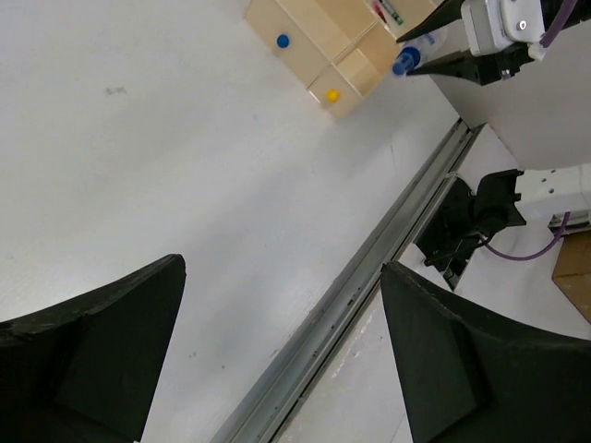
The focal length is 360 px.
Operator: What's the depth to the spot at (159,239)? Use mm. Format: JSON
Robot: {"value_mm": 432}
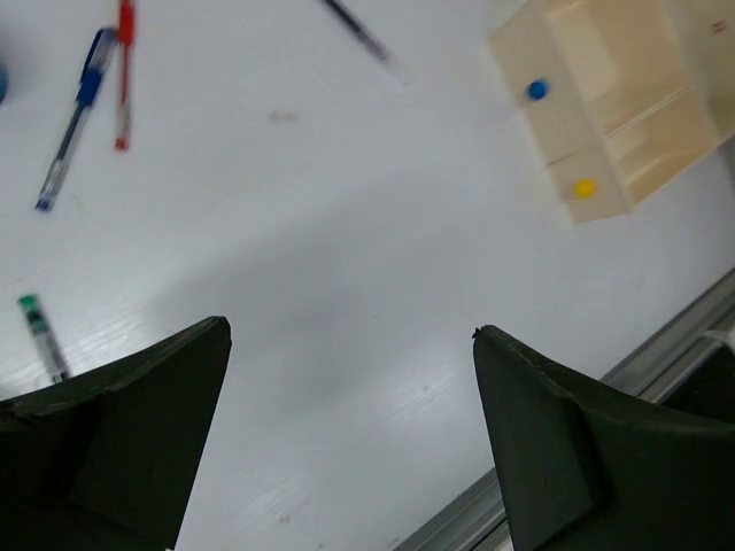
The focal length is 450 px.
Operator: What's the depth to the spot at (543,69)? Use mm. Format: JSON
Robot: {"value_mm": 437}
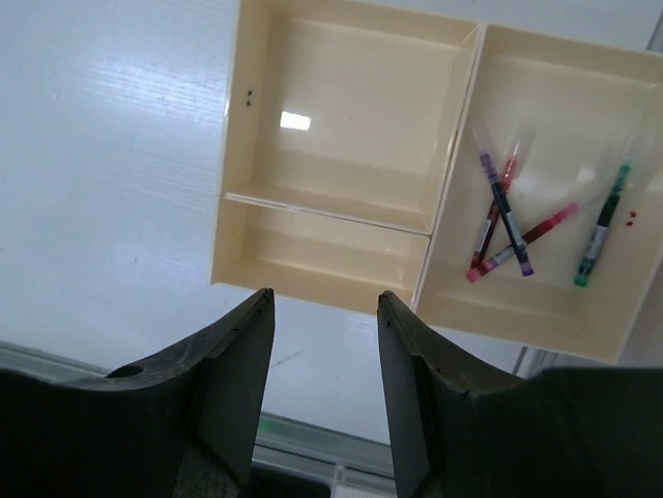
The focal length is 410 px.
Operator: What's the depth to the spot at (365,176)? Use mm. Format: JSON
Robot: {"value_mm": 365}
